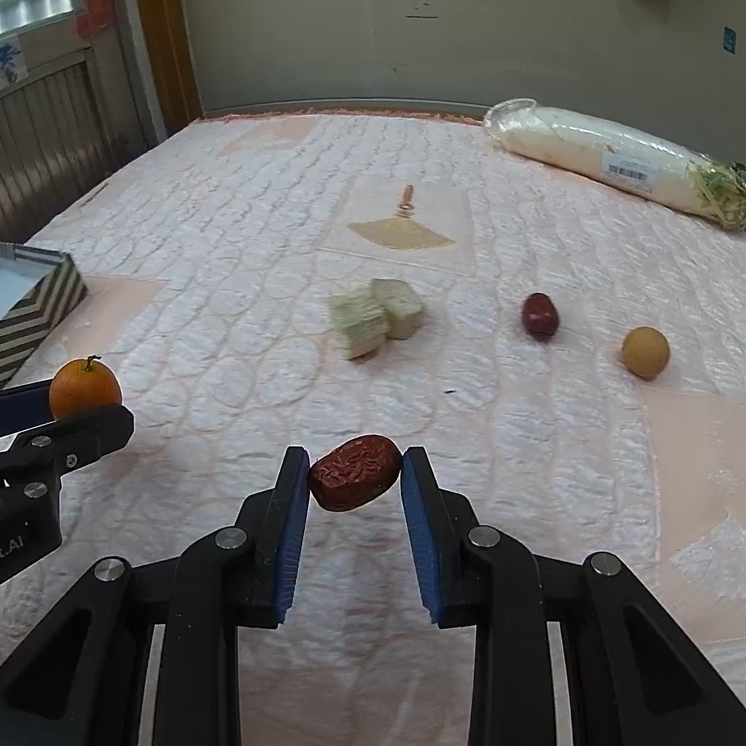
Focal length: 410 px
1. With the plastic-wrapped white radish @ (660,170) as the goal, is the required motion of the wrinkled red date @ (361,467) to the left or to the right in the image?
Right.
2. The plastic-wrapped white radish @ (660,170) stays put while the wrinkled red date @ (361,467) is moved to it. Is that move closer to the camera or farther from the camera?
Farther.
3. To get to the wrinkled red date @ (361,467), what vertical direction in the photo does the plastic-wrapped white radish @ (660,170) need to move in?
Down.
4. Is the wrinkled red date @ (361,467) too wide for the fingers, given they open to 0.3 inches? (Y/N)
Y.
